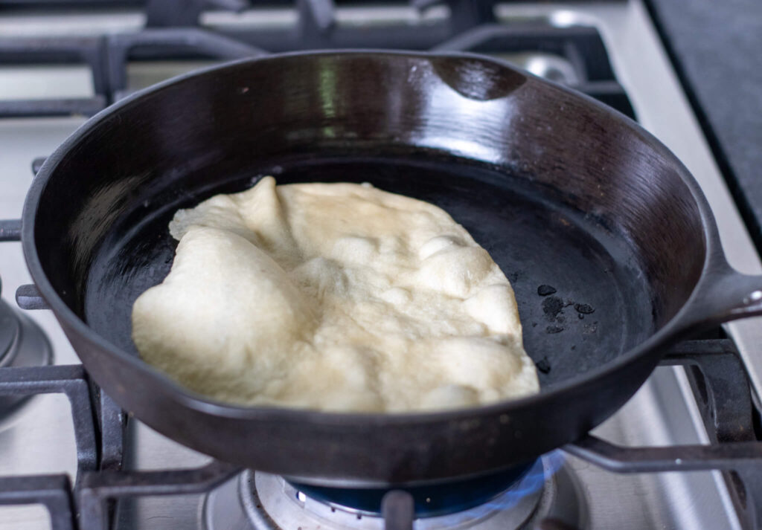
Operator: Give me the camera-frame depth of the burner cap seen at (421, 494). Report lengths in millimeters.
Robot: 455mm.
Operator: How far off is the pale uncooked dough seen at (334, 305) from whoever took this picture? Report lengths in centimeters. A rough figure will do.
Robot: 50cm.
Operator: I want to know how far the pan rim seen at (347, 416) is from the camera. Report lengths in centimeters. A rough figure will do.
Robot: 38cm.
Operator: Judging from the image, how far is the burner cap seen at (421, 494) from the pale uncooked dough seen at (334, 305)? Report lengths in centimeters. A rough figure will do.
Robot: 9cm.
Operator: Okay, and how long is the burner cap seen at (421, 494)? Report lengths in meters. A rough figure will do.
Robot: 0.09m.
